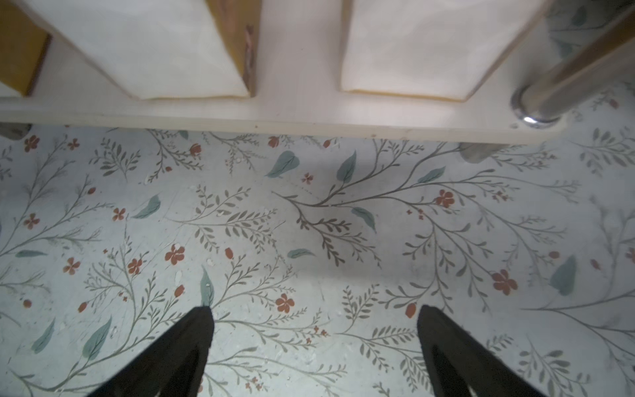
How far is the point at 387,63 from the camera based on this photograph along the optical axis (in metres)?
0.126

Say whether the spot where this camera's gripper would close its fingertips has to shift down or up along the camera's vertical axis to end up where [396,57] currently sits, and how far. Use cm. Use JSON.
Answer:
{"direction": "up", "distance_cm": 12.1}

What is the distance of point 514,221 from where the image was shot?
0.641 feet

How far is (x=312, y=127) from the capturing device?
15.6cm

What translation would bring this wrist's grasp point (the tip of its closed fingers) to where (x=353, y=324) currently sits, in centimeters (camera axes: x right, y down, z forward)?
(3.1, 4.8, 8.6)

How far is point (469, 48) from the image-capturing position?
11.2 cm

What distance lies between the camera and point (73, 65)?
0.566 ft

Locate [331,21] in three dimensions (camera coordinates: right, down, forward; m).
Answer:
(0.013, -0.126, 0.173)

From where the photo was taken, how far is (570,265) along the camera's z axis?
185mm

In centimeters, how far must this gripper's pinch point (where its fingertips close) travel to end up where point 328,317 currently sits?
9.8

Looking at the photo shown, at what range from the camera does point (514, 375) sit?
6.0cm

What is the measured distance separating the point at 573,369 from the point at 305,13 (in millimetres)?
327

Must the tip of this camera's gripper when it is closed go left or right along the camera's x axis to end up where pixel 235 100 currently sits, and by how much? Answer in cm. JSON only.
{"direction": "left", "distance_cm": 5.6}

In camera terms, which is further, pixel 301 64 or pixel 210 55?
pixel 301 64

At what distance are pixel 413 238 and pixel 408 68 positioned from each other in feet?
0.419

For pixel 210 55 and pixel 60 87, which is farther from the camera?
pixel 60 87

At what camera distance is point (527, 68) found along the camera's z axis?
15.7 cm

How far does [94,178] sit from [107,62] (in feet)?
0.487

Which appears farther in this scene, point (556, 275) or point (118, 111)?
point (556, 275)

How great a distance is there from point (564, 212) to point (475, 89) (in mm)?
155

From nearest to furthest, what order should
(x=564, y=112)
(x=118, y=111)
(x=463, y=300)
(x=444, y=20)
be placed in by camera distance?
(x=444, y=20)
(x=564, y=112)
(x=118, y=111)
(x=463, y=300)

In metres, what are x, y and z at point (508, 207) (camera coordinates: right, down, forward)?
(0.174, 0.011, 0.199)

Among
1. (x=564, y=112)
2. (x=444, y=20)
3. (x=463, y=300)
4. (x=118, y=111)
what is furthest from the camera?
(x=463, y=300)

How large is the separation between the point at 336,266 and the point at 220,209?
117 millimetres

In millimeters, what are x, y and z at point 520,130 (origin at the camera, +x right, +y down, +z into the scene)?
(135, -39, 146)

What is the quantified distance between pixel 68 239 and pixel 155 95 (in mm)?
167

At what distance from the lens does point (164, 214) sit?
209 mm
